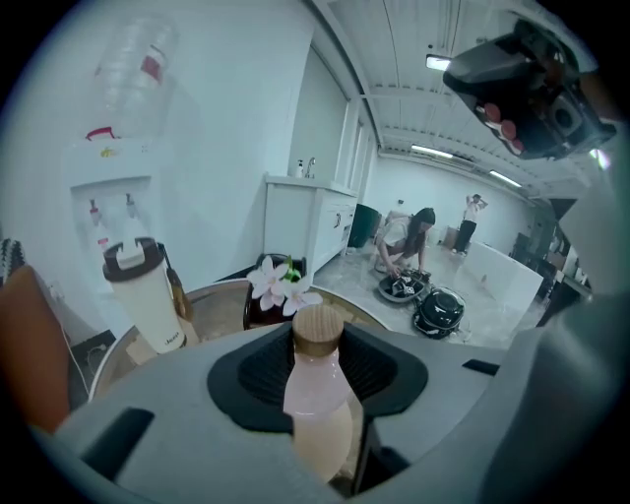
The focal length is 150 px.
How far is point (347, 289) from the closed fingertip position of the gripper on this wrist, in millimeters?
1178

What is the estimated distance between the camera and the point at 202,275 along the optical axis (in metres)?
0.767

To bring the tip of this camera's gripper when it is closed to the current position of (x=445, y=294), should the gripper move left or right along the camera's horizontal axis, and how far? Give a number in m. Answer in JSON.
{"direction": "right", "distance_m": 0.876}

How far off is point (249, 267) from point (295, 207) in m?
0.597

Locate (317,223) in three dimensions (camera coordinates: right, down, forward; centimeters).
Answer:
(1.3, -16.4, 91.2)

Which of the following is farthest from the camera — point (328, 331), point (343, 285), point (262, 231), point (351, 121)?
point (351, 121)

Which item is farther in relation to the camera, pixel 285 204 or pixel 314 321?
pixel 285 204

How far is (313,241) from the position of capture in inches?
37.75

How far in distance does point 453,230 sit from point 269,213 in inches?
215.63

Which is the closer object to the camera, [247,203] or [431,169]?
[247,203]

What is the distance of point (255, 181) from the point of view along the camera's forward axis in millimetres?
926

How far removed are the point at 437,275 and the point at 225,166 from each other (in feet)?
8.915

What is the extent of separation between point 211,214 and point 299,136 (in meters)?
1.229

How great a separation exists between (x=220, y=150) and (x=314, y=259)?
34.84 inches

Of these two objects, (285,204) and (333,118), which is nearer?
(285,204)

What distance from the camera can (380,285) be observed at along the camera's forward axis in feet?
4.093

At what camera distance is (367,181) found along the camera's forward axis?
3908 millimetres

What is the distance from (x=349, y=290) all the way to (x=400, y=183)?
15.956 ft

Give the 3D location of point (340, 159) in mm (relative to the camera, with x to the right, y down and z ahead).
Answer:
(434, -1584, 2341)

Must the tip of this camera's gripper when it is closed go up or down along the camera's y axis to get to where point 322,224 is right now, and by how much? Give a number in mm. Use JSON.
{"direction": "up", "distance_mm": 221}

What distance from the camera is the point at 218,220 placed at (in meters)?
0.778

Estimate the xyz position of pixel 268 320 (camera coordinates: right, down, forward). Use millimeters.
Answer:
(-76, 114, 221)

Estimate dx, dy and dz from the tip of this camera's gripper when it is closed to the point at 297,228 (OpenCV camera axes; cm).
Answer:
(-12.8, -20.0, 89.2)

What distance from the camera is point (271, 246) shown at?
3.767 feet

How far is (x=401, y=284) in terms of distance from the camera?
1200 millimetres

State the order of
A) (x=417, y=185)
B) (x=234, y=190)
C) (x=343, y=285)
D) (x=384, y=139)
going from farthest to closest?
(x=417, y=185) → (x=384, y=139) → (x=343, y=285) → (x=234, y=190)

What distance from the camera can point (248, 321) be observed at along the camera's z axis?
8.72 inches
